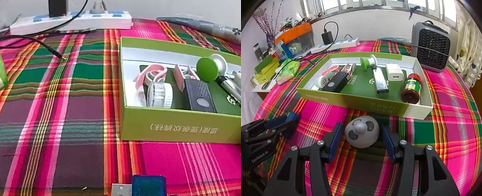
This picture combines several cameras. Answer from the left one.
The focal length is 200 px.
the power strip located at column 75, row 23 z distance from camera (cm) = 38
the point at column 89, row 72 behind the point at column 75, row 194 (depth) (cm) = 12
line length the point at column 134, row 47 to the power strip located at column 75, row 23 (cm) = 18
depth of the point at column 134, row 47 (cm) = 26
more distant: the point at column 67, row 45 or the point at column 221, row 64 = point at column 67, row 45
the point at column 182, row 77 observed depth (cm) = 21
